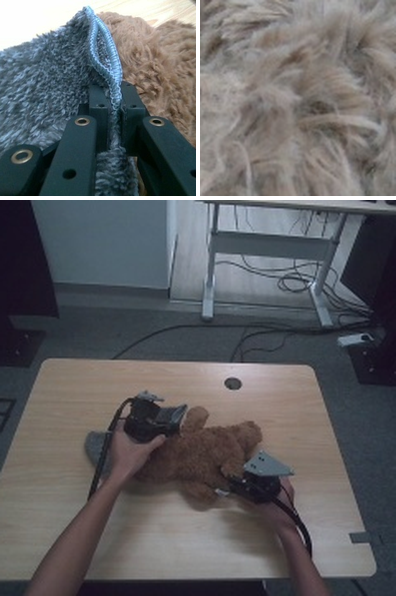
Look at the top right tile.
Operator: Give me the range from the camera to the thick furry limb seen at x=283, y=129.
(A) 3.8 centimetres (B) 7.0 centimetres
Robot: B
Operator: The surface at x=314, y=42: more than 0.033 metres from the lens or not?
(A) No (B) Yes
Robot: B
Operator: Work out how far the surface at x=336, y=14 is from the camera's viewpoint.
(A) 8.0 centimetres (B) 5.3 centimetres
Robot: A
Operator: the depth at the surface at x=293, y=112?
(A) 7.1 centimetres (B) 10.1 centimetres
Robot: A
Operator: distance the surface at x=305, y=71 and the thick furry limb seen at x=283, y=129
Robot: 1.3 centimetres
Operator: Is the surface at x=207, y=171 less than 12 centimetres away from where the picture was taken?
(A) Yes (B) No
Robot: A
